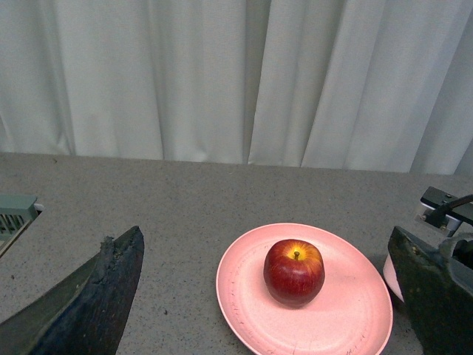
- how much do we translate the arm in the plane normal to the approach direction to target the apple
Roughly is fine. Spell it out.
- two inches right; eight inches down
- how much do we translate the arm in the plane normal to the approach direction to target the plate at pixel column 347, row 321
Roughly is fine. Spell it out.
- five inches right; eleven inches down
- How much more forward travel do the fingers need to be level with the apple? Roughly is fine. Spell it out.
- seven inches
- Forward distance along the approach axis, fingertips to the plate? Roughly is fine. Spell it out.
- six inches
